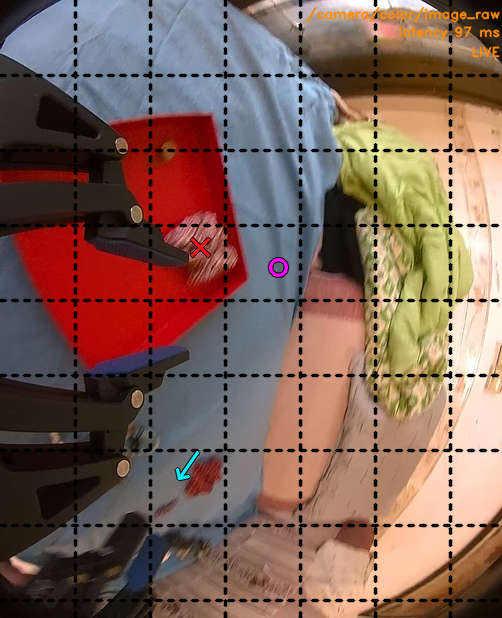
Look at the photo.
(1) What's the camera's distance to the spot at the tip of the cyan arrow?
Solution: The distance between the camera and the spot at the tip of the cyan arrow comes out to 344 millimeters.
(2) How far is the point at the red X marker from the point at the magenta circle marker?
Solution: The 3D distance between the point at the red X marker and the point at the magenta circle marker comes to 231 millimeters.
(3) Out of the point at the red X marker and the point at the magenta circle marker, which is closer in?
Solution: Comparing the point at the red X marker with the point at the magenta circle marker, the nearer to the camera is the point at the red X marker.
